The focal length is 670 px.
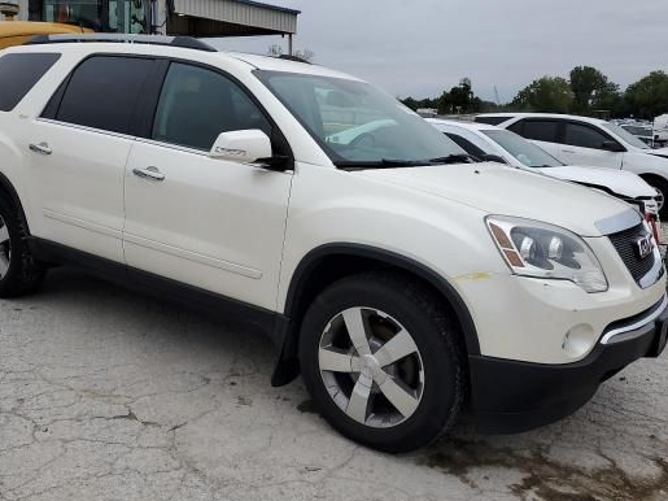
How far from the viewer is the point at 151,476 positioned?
110 inches

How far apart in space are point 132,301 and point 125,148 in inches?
61.7

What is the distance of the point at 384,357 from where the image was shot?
2.99 metres

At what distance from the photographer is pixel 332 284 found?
10.4 feet

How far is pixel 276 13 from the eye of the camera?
2868 centimetres

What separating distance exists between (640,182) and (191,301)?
620 cm

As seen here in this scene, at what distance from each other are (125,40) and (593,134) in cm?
920

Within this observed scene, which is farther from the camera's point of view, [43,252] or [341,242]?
[43,252]

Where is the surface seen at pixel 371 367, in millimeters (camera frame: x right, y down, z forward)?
(168, 528, 3033)

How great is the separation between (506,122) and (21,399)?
9.85 meters

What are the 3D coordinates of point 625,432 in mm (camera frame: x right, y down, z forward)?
(1501, 938, 3513)

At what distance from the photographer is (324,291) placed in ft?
10.4

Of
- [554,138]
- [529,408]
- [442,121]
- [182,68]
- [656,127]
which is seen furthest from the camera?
[656,127]

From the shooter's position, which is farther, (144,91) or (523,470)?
(144,91)

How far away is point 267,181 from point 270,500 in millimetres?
1482

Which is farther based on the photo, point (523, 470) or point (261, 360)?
point (261, 360)

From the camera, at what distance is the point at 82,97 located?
4203 mm

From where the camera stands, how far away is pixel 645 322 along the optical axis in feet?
10.0

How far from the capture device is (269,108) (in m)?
3.43

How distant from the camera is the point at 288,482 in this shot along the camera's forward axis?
2.84 m

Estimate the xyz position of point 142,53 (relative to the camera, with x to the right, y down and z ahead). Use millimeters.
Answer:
(-1158, -1184, 4013)

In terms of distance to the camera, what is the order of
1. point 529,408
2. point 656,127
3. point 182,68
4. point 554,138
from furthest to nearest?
1. point 656,127
2. point 554,138
3. point 182,68
4. point 529,408

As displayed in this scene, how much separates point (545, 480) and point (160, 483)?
1.67 metres
